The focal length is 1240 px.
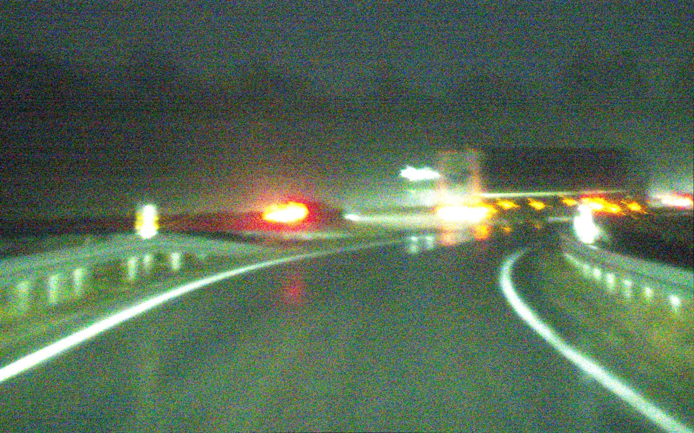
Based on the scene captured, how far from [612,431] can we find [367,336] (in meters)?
5.68

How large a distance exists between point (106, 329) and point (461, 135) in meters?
49.6

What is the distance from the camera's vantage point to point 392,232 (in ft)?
148

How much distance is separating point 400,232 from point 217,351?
33.7 meters

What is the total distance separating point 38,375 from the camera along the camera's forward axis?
1030 cm

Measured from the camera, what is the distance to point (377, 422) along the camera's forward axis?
8.31 metres

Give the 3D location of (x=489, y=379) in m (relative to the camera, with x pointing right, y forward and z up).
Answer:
(1.20, 10.29, -1.38)

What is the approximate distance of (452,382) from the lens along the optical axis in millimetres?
10225

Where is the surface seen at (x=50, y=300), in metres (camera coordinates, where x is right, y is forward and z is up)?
(-4.06, 17.07, -1.22)

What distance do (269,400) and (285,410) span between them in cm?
47

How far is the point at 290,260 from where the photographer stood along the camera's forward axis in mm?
27161

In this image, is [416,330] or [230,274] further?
[230,274]

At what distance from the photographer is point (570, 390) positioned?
9714mm

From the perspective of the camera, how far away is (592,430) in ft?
26.4

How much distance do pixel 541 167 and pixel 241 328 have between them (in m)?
53.1

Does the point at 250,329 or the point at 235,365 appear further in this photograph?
the point at 250,329

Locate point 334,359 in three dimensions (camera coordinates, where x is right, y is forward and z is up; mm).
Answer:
(-90, 11326, -1340)

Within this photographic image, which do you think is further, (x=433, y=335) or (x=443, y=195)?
(x=443, y=195)

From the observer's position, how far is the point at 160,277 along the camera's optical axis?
69.3 ft

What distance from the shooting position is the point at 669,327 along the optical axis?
11.8m

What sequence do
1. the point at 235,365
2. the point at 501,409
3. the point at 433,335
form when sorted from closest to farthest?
the point at 501,409, the point at 235,365, the point at 433,335

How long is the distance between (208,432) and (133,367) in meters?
2.96

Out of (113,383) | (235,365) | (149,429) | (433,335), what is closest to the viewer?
(149,429)
